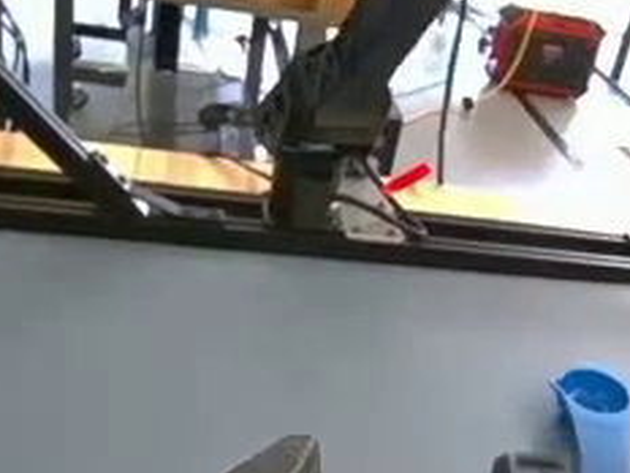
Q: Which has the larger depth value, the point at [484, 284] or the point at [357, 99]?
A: the point at [484, 284]
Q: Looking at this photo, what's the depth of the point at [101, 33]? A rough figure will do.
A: 3192 millimetres
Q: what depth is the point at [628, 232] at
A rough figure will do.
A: 891 millimetres
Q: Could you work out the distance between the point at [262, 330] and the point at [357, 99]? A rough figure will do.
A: 183 millimetres
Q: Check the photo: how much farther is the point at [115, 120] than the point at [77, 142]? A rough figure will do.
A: 2206 millimetres
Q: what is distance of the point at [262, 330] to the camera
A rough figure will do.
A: 664 millimetres
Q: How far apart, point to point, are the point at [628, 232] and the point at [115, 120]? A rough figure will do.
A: 2279 millimetres
